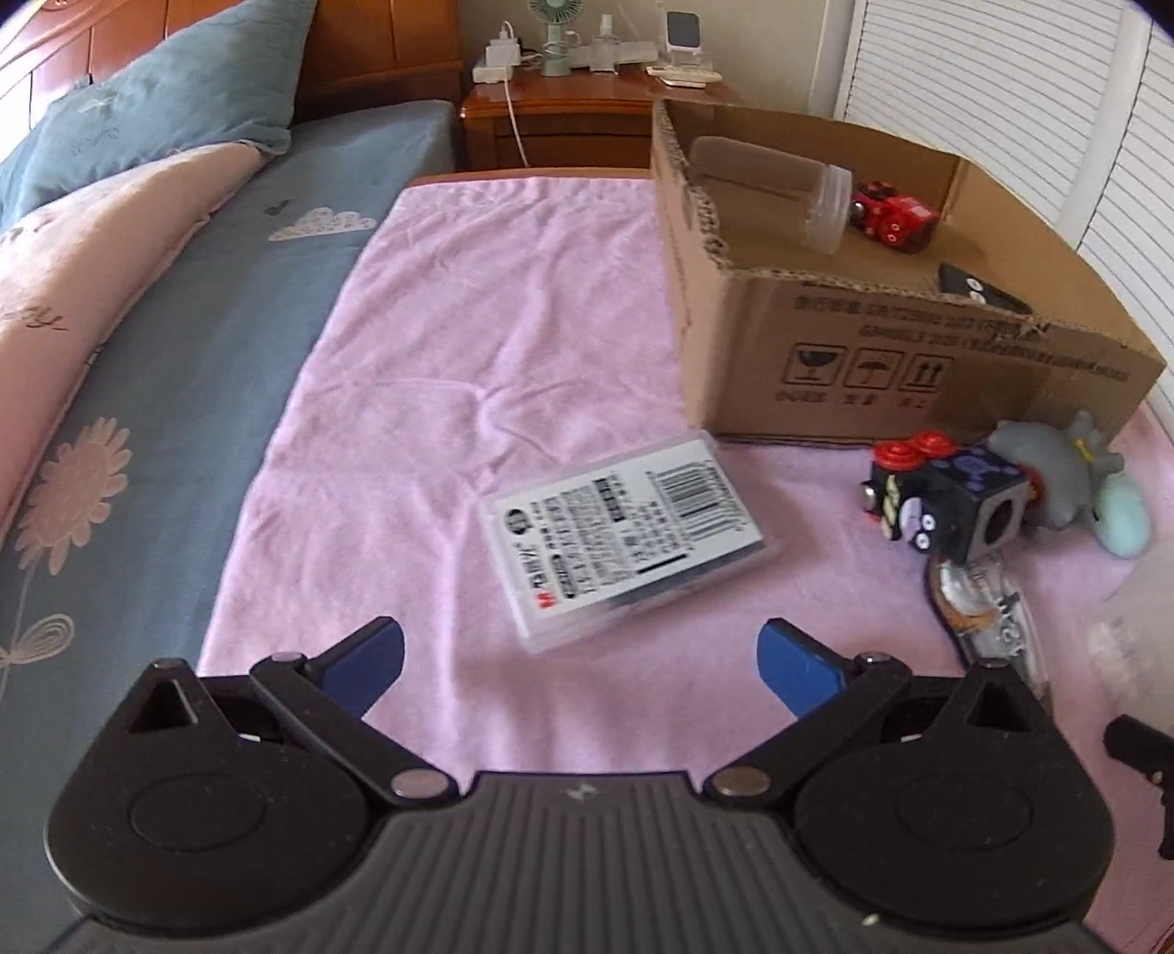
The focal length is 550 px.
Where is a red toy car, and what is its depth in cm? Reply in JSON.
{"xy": [899, 220], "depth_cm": 26.9}
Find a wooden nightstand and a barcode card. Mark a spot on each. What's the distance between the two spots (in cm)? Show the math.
Wooden nightstand: at (585, 117), depth ≈ 71.0 cm
Barcode card: at (588, 538), depth ≈ 17.9 cm
Offset across the image ≈ 60.1 cm
Depth offset = 71.0 - 17.9 = 53.1 cm
Total distance = sqrt(offset across the image^2 + depth offset^2) = sqrt(60.1^2 + 53.1^2) = 80.2 cm
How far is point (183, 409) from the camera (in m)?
0.338
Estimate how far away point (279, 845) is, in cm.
4.4
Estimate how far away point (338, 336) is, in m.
0.249
